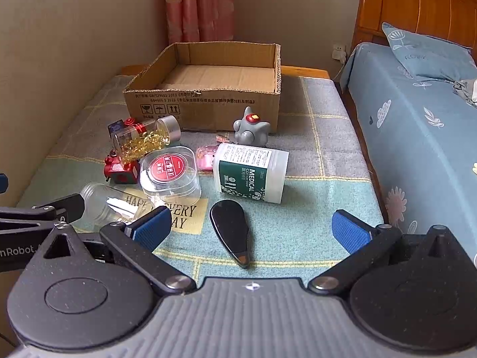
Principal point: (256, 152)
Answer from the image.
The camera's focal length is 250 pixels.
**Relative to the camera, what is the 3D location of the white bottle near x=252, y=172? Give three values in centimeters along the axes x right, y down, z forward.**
(0.1, 2.2, 27.1)

